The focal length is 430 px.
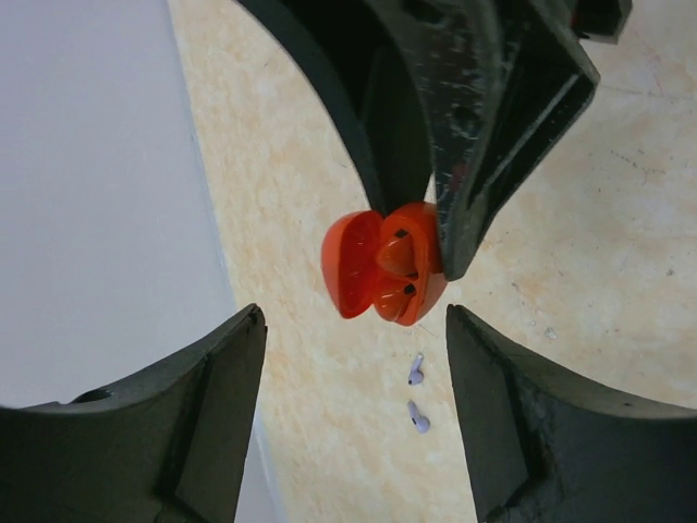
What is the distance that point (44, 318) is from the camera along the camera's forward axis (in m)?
0.559

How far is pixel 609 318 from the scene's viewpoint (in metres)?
0.283

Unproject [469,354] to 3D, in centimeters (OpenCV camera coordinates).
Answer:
(3.2, 2.5, 11.7)

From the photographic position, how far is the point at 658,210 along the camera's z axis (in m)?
0.250

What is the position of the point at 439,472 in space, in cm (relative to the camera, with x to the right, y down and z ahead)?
(8.8, 21.6, 43.5)

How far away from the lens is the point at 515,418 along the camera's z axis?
0.083m

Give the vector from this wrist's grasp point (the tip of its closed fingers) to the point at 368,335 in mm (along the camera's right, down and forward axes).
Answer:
(15, 62, 324)

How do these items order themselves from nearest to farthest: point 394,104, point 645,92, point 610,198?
1. point 394,104
2. point 645,92
3. point 610,198

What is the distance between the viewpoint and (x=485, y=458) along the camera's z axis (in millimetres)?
104

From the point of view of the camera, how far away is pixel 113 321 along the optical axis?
0.615 metres

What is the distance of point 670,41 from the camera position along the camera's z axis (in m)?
0.230

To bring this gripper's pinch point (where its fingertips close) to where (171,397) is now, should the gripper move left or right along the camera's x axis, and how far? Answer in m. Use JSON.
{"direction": "left", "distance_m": 0.034}

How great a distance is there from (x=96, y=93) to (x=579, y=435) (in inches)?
28.98

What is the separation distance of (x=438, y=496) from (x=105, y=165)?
2.031ft

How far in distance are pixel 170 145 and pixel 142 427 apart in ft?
2.293

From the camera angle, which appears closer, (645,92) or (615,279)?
(645,92)

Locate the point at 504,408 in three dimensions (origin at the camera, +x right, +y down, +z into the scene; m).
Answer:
(0.032, 0.031, 0.089)

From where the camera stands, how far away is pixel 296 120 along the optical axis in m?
0.488

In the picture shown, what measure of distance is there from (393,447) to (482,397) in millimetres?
418

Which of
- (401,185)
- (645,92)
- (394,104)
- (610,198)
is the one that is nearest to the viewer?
(394,104)

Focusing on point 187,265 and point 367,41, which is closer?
point 367,41

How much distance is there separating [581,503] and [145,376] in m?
0.083

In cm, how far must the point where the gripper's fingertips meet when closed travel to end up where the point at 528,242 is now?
21.1

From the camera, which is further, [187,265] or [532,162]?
[187,265]

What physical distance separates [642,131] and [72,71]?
0.690m

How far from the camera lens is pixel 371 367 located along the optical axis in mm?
483

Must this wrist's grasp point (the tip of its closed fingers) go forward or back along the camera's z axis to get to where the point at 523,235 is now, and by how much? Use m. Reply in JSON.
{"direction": "forward", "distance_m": 0.167}
